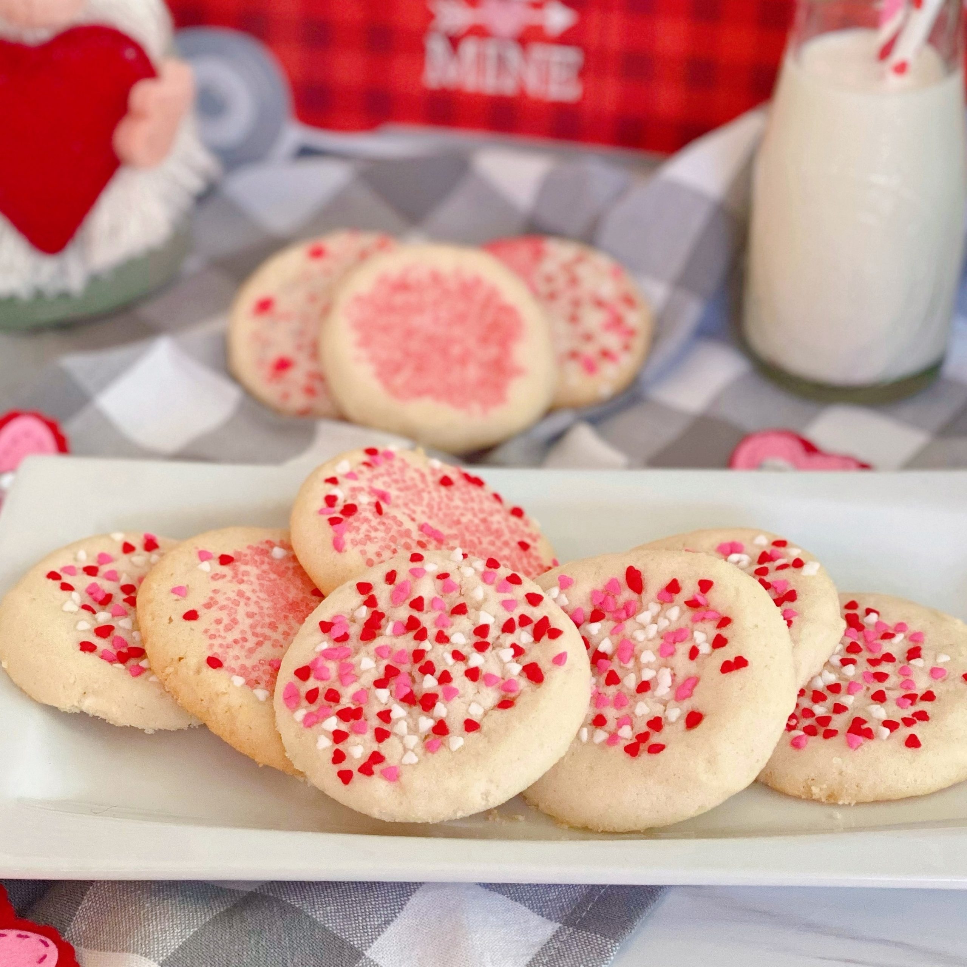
The cookie with white heart sprinkles at (432, 686) is roughly 0.069 m across.
